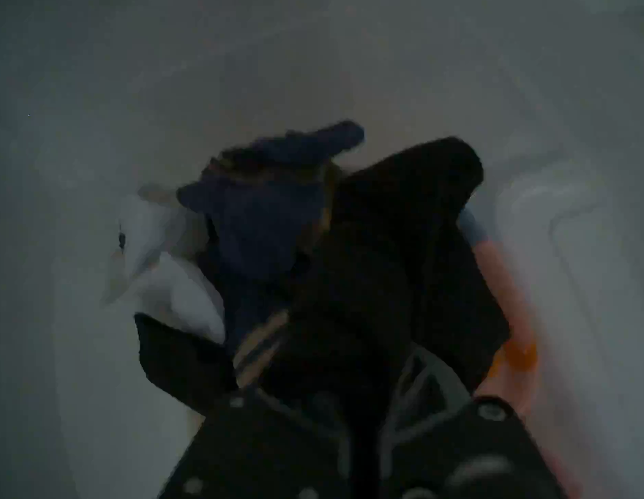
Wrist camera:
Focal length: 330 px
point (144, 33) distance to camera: 29 cm
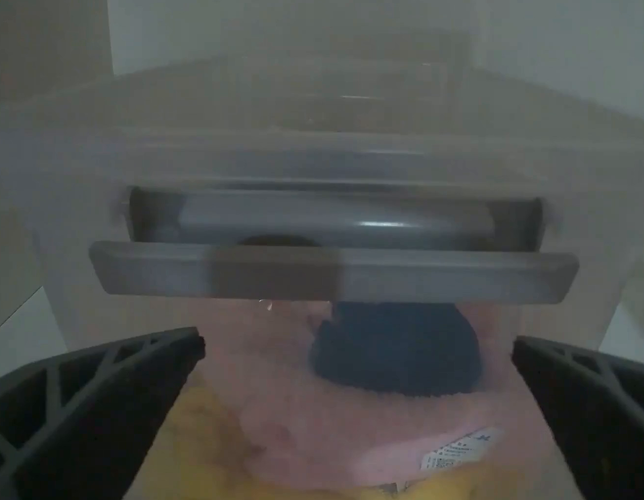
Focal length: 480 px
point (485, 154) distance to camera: 14 cm
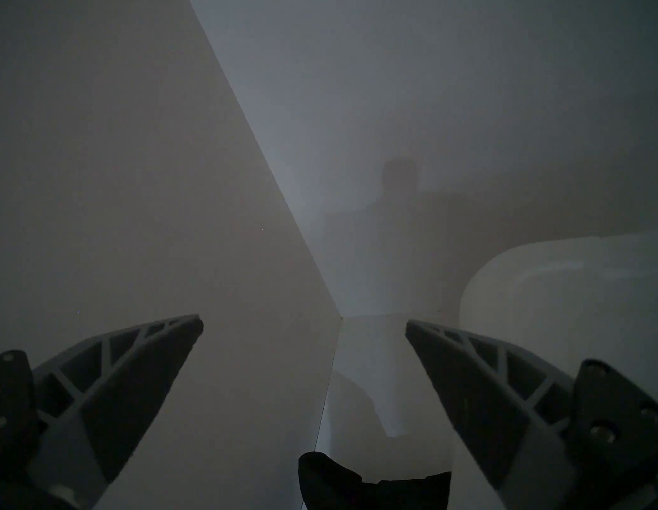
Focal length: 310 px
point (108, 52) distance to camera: 16 cm
